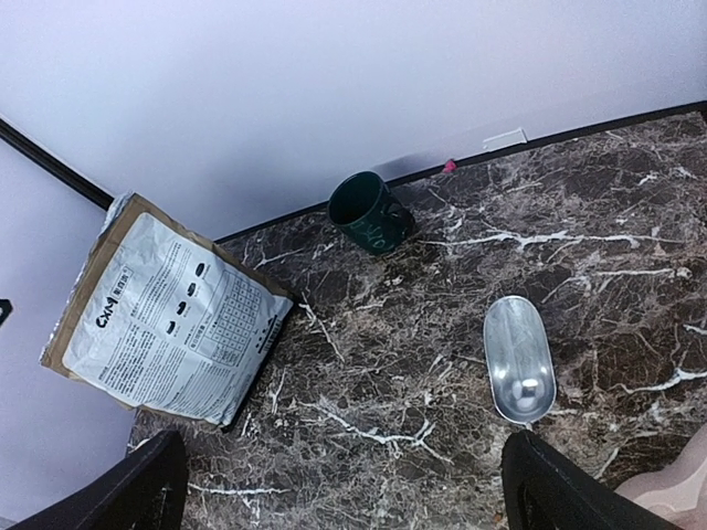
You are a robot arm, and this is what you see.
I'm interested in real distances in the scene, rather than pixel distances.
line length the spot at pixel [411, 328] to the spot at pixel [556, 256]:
18.9 cm
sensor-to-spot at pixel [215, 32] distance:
42.3 cm
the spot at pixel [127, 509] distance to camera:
6.1 cm
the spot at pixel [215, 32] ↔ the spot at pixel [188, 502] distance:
72.6 cm
